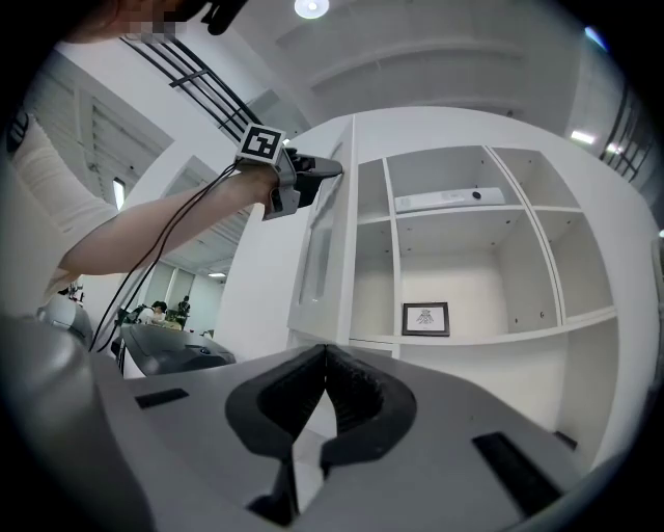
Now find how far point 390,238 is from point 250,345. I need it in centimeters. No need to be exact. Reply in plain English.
Going straight from point 250,345 to point 390,238 covers 90 centimeters.
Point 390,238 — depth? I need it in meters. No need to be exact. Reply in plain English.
In this image, the depth of point 390,238 is roughly 0.50 meters.
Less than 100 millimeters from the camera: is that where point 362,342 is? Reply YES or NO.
NO
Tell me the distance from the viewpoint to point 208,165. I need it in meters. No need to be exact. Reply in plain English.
The z-distance from the camera to point 208,165 is 1.03 meters.
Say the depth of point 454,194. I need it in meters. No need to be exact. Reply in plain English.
The range from the camera to point 454,194 is 0.34 meters.
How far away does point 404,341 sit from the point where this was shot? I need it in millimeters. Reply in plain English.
Point 404,341 is at a depth of 296 millimeters.
